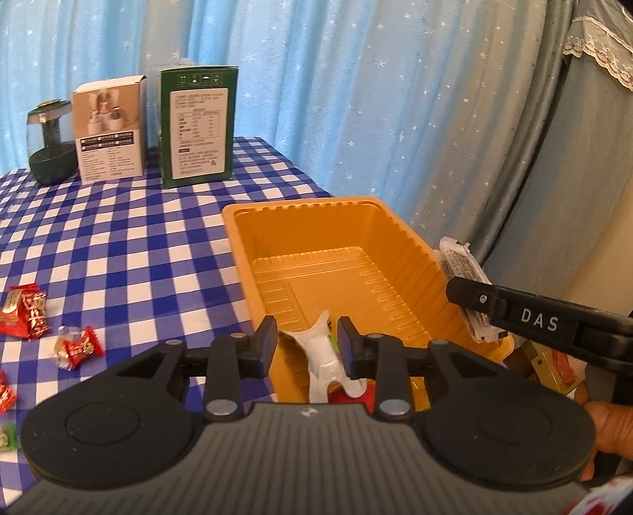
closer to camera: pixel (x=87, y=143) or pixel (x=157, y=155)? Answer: Pixel (x=87, y=143).
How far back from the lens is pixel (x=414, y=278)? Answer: 32.3 cm.
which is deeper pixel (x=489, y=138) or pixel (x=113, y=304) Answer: Pixel (x=489, y=138).
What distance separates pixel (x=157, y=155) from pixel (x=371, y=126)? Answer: 58.9 cm.
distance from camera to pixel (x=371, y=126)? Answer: 80.2 cm.
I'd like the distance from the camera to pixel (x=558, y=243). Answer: 75.9 cm.
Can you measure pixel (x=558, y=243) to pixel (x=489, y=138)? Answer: 45.5 cm.
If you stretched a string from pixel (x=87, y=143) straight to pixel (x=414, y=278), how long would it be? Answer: 57.1 cm.
